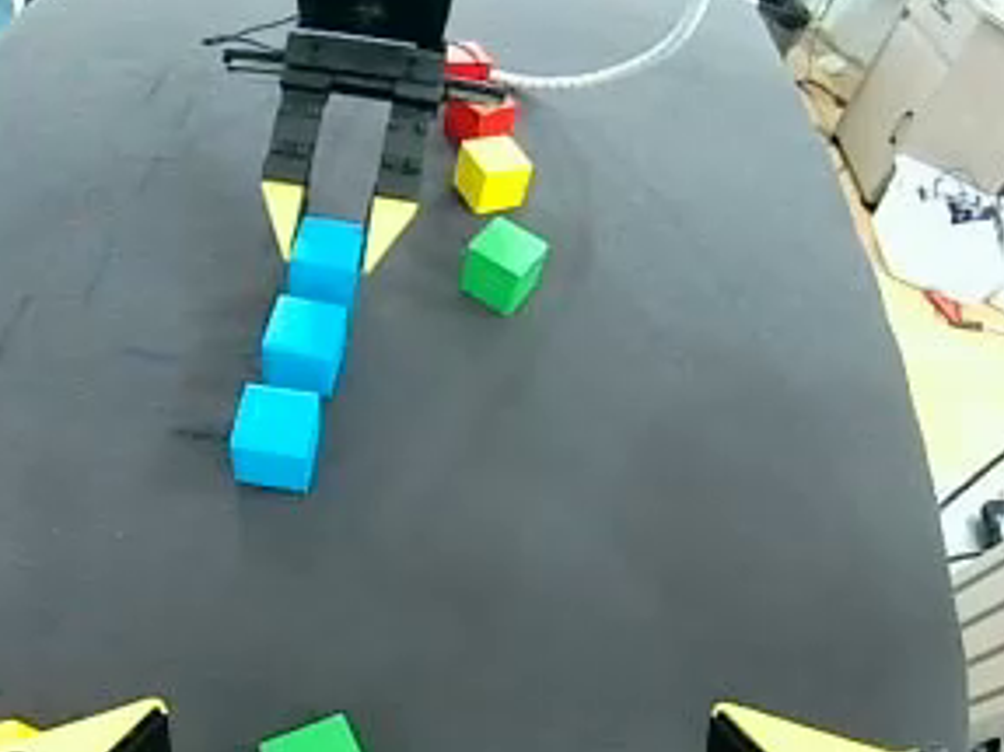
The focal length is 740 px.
Q1. Picture this frame reflected across its vertical center line. On which side of the yellow cube seen at <491, 166>, left or right, does the blue cube seen at <274, 431> land?
A1. Right

Q2. If this photo were printed on thin paper, held up to a light and viewed from the back, on which side would the blue cube seen at <274, 431> be: left or right?
A2. Right

